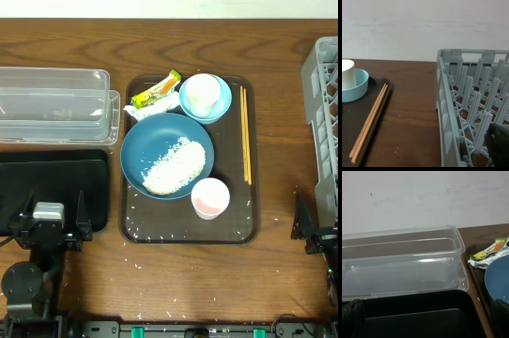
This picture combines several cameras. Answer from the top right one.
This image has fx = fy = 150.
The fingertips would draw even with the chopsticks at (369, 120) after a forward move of 18.8cm.
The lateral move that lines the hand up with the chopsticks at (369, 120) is 8.8cm left.
